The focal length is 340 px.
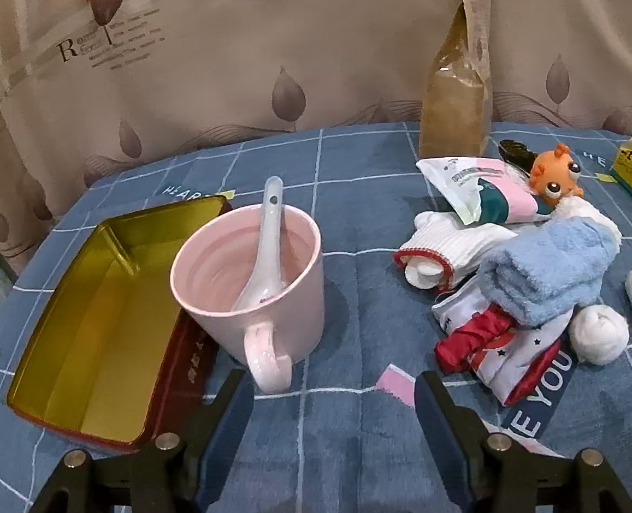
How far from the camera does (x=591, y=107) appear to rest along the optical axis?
1.316 ft

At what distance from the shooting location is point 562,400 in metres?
0.158

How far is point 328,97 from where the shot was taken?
47.1 cm

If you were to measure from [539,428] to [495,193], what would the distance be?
0.187 metres

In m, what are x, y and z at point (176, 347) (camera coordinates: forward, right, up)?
(0.191, -0.088, -0.055)

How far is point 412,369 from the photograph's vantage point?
0.197 meters

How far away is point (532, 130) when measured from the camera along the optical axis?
0.424 m

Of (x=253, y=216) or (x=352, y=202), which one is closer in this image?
(x=253, y=216)

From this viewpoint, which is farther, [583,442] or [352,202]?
[352,202]

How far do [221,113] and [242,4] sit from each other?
7.14 inches

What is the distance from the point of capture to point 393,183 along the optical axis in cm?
35.8

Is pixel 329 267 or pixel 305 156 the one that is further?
pixel 305 156

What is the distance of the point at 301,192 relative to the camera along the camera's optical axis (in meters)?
0.371

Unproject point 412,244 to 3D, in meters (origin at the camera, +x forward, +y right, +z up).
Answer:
(0.241, 0.071, 0.010)

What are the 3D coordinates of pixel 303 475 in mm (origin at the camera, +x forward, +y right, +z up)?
(157, -8, -121)

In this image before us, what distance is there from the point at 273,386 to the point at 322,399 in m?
0.054

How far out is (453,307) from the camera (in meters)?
0.210

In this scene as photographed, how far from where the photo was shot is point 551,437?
14.2 cm

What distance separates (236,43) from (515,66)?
0.419m

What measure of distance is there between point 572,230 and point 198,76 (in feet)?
1.675

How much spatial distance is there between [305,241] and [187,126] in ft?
1.348

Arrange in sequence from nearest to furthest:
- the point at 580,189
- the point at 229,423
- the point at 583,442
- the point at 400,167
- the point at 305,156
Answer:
1. the point at 229,423
2. the point at 583,442
3. the point at 580,189
4. the point at 400,167
5. the point at 305,156

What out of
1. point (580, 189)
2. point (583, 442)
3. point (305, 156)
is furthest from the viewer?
point (305, 156)
